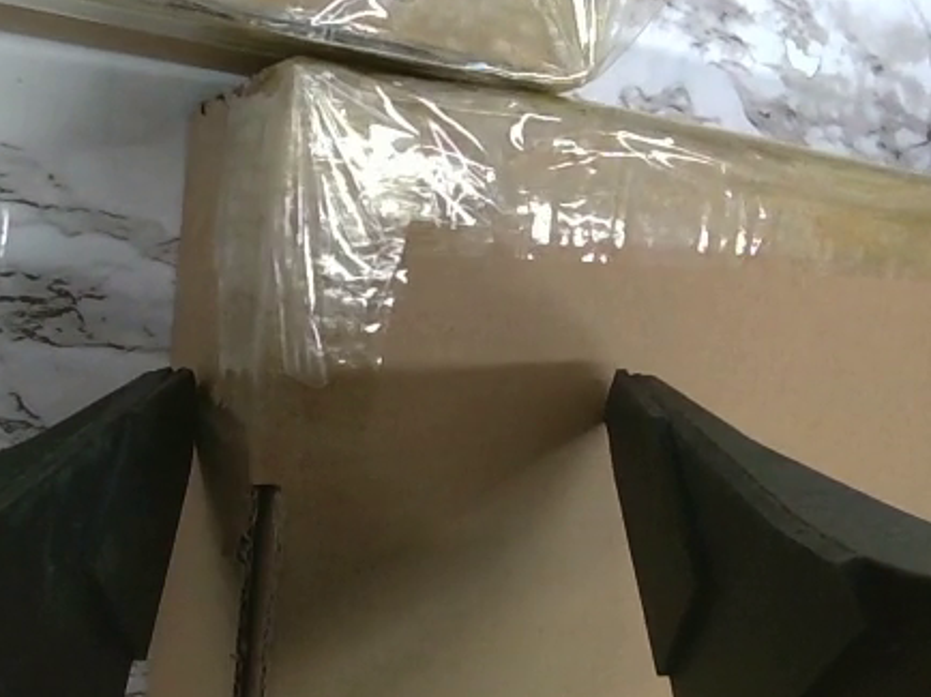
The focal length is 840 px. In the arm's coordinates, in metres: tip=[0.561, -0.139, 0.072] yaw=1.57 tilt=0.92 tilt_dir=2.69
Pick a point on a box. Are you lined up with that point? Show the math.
Box: at (412, 318)
Where the gripper would land if lowered vertically: (402, 393)
Error right in the picture ≈ -0.006 m
Error up in the picture ≈ 0.015 m
Picture right, in the arm's axes = (cos(yaw), sin(yaw)) = (cos(1.57), sin(1.57)) = (0.001, 1.000)
Picture up, in the arm's axes = (-sin(yaw), cos(yaw)) = (-1.000, 0.001)
Move = error right * picture right + error up * picture up = -0.006 * (0.001, 1.000) + 0.015 * (-1.000, 0.001) = (-0.015, -0.006) m
New position = tip + move = (0.561, -0.139) + (-0.015, -0.006) = (0.546, -0.145) m
Length of the move = sqrt((-0.015)^2 + (-0.006)^2) = 0.016 m
Lined up (within 0.02 m)? 0.016 < 0.02, so yes
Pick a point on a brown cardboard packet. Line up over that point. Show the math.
Brown cardboard packet: at (460, 646)
Where the gripper would land if lowered vertically: (402, 393)
Error right in the picture ≈ 0.004 m
Error up in the picture ≈ -0.042 m
Picture right, in the arm's axes = (cos(yaw), sin(yaw)) = (cos(1.57), sin(1.57)) = (0.001, 1.000)
Picture up, in the arm's axes = (-sin(yaw), cos(yaw)) = (-1.000, 0.001)
Move = error right * picture right + error up * picture up = 0.004 * (0.001, 1.000) + (-0.042) * (-1.000, 0.001) = (0.042, 0.004) m
New position = tip + move = (0.561, -0.139) + (0.042, 0.004) = (0.603, -0.135) m
Length of the move = sqrt(0.042^2 + 0.004^2) = 0.042 m
Lined up before the move (within 0.02 m)? 0.042 >= 0.02, so no
